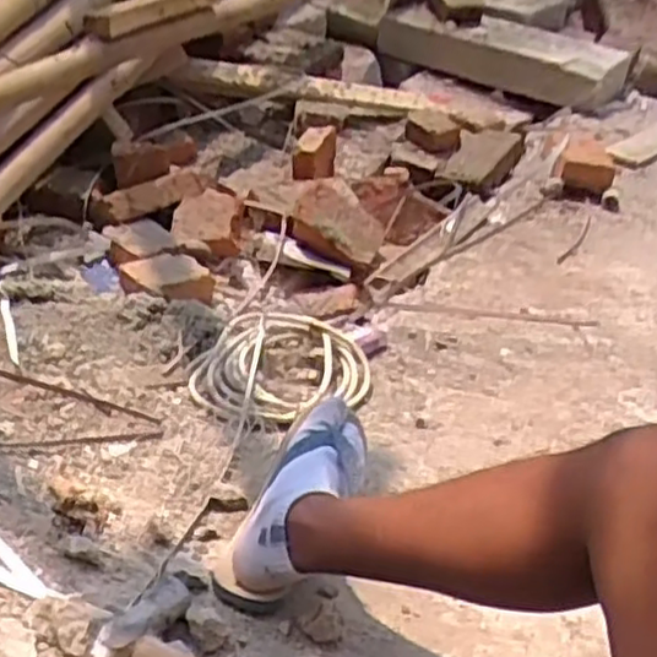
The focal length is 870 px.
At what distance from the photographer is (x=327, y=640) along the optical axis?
804 mm

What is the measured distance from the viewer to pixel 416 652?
816 mm

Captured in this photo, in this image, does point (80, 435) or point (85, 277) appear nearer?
point (80, 435)

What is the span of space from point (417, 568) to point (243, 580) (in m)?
0.218

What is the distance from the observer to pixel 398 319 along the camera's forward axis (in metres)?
1.325

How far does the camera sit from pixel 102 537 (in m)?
0.875

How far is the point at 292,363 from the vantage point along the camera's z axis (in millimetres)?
1206

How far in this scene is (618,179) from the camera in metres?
1.797

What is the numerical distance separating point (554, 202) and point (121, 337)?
0.917 metres

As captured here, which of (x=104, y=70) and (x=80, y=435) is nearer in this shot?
(x=80, y=435)

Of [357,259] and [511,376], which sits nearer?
[511,376]

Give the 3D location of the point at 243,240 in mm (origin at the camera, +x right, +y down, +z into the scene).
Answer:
(-150, -154, 1540)

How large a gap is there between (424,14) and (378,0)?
0.203 m

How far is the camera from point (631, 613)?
494 millimetres

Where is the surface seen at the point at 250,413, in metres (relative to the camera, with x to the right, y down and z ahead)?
(-0.095, 0.104, 1.059)

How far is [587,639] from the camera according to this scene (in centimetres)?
82.6

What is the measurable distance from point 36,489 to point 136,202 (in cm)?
66.1

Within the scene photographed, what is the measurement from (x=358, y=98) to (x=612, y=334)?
36.84 inches

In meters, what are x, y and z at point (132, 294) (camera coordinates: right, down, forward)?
(-0.290, -0.050, 1.289)

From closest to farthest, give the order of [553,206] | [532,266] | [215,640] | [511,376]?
1. [215,640]
2. [511,376]
3. [532,266]
4. [553,206]

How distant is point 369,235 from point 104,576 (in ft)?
2.822

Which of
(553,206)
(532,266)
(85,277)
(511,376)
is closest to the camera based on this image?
(511,376)

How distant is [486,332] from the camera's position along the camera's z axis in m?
1.323
